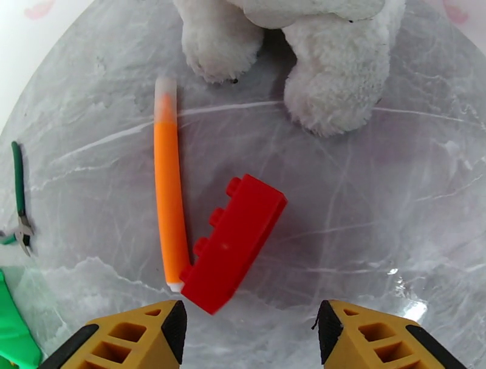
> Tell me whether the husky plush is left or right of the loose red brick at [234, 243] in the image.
right
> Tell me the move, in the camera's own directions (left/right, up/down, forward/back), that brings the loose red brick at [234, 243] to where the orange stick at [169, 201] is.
left: 0.038 m; up: 0.016 m; forward: 0.030 m
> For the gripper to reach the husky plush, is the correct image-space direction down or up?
up
